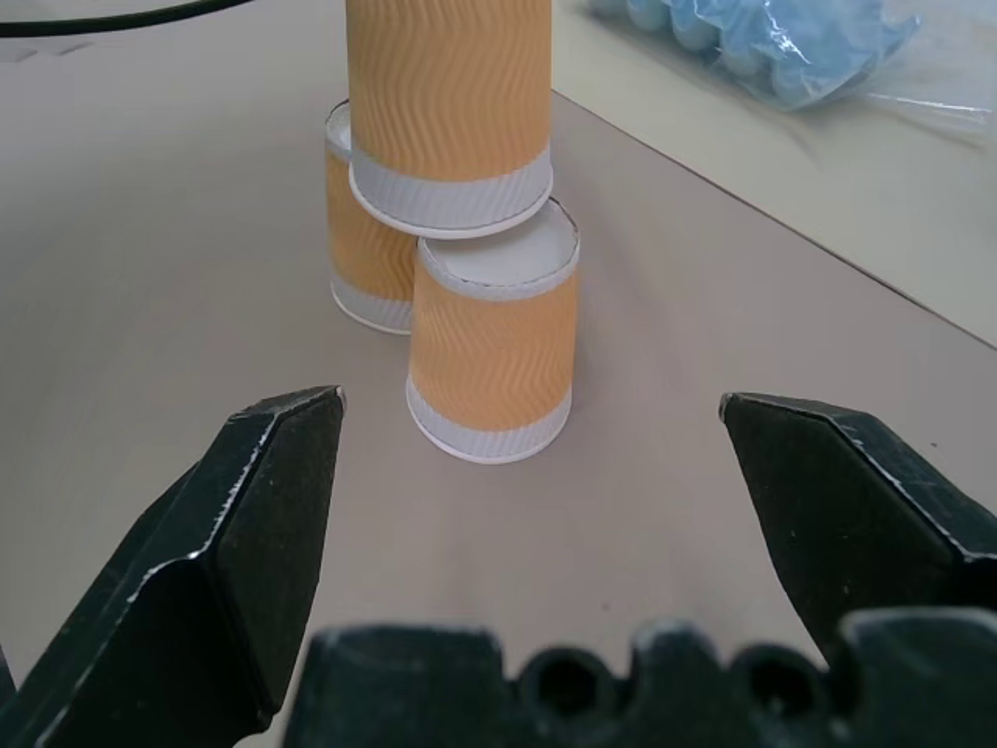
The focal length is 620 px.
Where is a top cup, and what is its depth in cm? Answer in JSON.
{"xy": [447, 74], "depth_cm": 17.1}
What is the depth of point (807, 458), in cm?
7.9
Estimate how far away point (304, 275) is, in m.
0.303
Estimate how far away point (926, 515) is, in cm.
6.1
